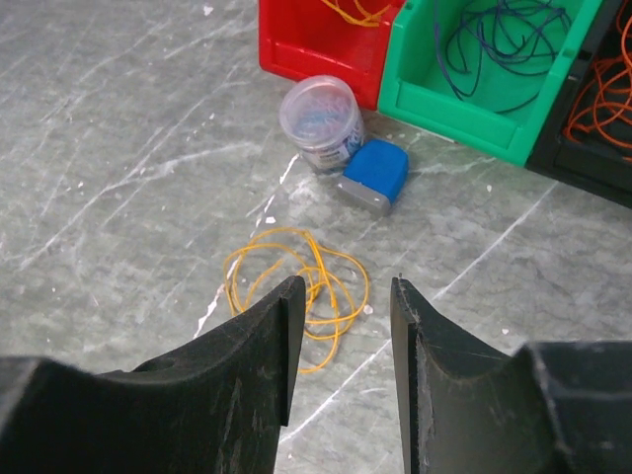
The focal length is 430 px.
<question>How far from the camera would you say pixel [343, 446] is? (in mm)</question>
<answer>293 mm.</answer>
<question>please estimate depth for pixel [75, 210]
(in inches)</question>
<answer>16.9 in.</answer>
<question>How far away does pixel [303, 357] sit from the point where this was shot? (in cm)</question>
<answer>32.0 cm.</answer>
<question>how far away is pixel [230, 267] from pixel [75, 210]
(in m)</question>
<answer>0.177 m.</answer>
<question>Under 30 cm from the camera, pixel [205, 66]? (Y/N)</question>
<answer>N.</answer>
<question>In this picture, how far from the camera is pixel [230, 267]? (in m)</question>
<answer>0.362 m.</answer>
